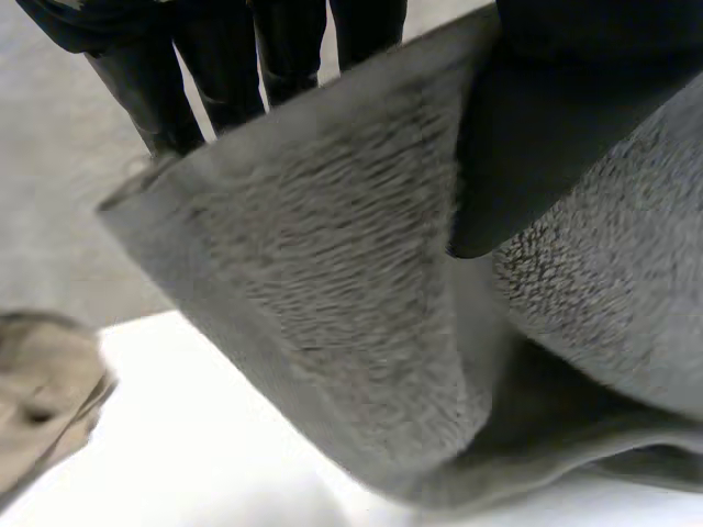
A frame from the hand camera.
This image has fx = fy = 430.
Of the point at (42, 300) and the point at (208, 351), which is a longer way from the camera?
point at (42, 300)

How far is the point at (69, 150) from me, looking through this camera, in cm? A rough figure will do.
57

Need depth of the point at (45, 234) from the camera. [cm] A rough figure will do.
57

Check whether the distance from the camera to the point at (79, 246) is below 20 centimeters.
nope

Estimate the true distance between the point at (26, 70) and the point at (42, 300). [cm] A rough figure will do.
30

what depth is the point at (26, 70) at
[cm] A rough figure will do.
53

